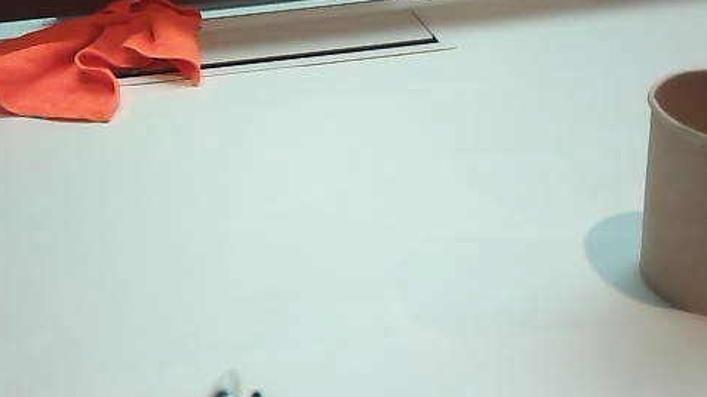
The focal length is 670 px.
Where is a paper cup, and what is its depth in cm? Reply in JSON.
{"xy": [703, 193], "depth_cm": 27.4}
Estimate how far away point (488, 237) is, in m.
0.36
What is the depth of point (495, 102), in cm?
49.8
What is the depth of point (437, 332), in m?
0.30
